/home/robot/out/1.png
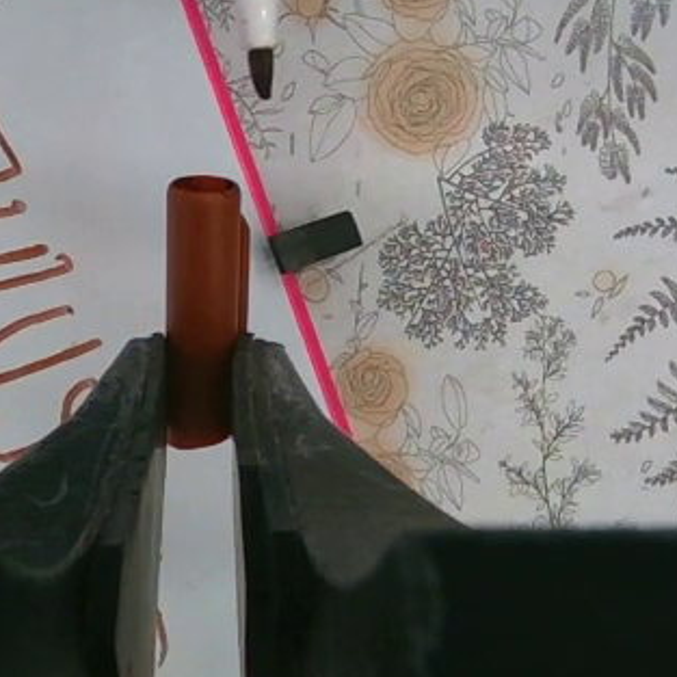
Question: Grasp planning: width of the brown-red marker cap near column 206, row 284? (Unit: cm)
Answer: 1.2

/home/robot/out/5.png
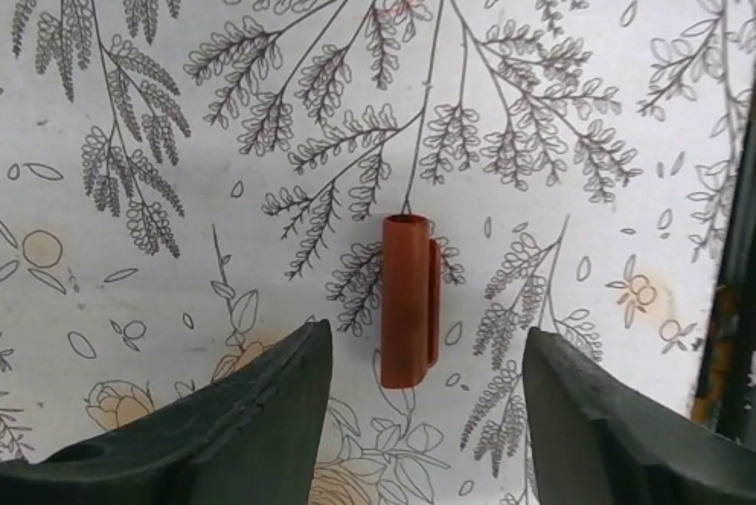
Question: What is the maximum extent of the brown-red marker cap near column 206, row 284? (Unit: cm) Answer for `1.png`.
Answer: 4.0

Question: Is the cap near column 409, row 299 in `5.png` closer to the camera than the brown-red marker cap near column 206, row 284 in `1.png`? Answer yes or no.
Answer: no

